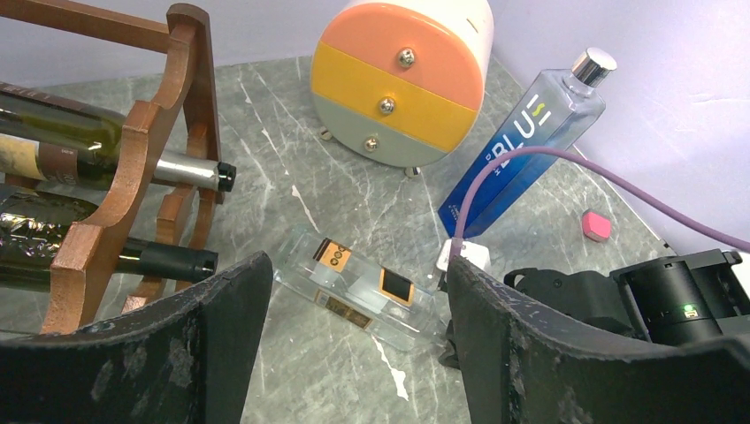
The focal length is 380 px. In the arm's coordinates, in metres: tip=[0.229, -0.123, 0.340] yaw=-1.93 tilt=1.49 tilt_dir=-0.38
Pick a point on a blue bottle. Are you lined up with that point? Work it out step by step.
Blue bottle: at (558, 109)
Where the gripper would land, going straight down: (286, 395)
Error right in the image ≈ 0.215 m
Error up in the image ≈ 0.235 m
Image right, in the arm's axes = (cos(yaw), sin(yaw)) = (cos(-1.93), sin(-1.93)) = (-0.352, -0.936)
Image up, in the arm's axes = (-sin(yaw), cos(yaw)) = (0.936, -0.352)
Move = error right · image right + error up · image up = 0.215 · (-0.352, -0.936) + 0.235 · (0.936, -0.352) = (0.144, -0.284) m
Goal = tip + move = (0.229, -0.123) + (0.144, -0.284) = (0.373, -0.407) m
Distance to move = √(0.144² + (-0.284)²) = 0.318 m
Lined up (within 0.02 m)? 0.318 ≥ 0.02, so no
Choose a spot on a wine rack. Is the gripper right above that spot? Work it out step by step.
Wine rack: at (178, 39)
Where the gripper would land, going straight down: (286, 395)
Error right in the image ≈ -0.134 m
Error up in the image ≈ 0.206 m
Image right, in the arm's axes = (cos(yaw), sin(yaw)) = (cos(-1.93), sin(-1.93)) = (-0.352, -0.936)
Image up, in the arm's axes = (-sin(yaw), cos(yaw)) = (0.936, -0.352)
Move = error right · image right + error up · image up = -0.134 · (-0.352, -0.936) + 0.206 · (0.936, -0.352) = (0.240, 0.053) m
Goal = tip + move = (0.229, -0.123) + (0.240, 0.053) = (0.469, -0.070) m
Distance to move = √(0.240² + 0.053²) = 0.246 m
Lined up (within 0.02 m)? 0.246 ≥ 0.02, so no
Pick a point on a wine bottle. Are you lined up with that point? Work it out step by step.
Wine bottle: at (40, 214)
Where the gripper would land, going straight down: (286, 395)
Error right in the image ≈ -0.201 m
Error up in the image ≈ 0.081 m
Image right, in the arm's axes = (cos(yaw), sin(yaw)) = (cos(-1.93), sin(-1.93)) = (-0.352, -0.936)
Image up, in the arm's axes = (-sin(yaw), cos(yaw)) = (0.936, -0.352)
Move = error right · image right + error up · image up = -0.201 · (-0.352, -0.936) + 0.081 · (0.936, -0.352) = (0.147, 0.160) m
Goal = tip + move = (0.229, -0.123) + (0.147, 0.160) = (0.376, 0.037) m
Distance to move = √(0.147² + 0.160²) = 0.217 m
Lined up (within 0.02 m)? 0.217 ≥ 0.02, so no
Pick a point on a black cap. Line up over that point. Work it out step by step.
Black cap: at (225, 170)
Where the gripper would land, going straight down: (286, 395)
Error right in the image ≈ -0.095 m
Error up in the image ≈ 0.171 m
Image right, in the arm's axes = (cos(yaw), sin(yaw)) = (cos(-1.93), sin(-1.93)) = (-0.352, -0.936)
Image up, in the arm's axes = (-sin(yaw), cos(yaw)) = (0.936, -0.352)
Move = error right · image right + error up · image up = -0.095 · (-0.352, -0.936) + 0.171 · (0.936, -0.352) = (0.193, 0.029) m
Goal = tip + move = (0.229, -0.123) + (0.193, 0.029) = (0.422, -0.094) m
Distance to move = √(0.193² + 0.029²) = 0.195 m
Lined up before moving (within 0.02 m)? 0.195 ≥ 0.02, so no
